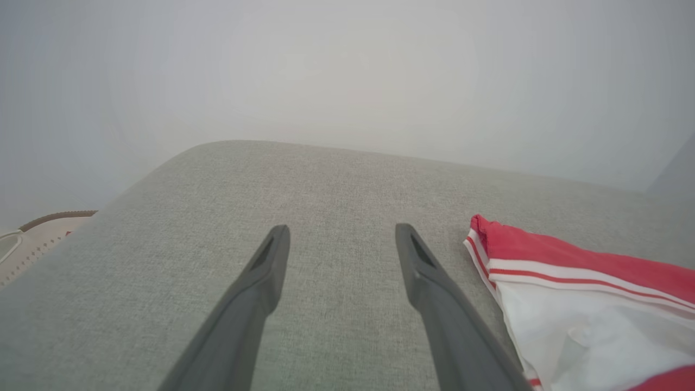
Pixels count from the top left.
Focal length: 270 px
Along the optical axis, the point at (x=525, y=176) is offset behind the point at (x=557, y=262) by 18.4 cm.
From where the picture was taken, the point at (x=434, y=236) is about 24.6 cm away.
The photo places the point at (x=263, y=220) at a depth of 25.4 cm.
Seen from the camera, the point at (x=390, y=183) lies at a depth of 32.0 cm.
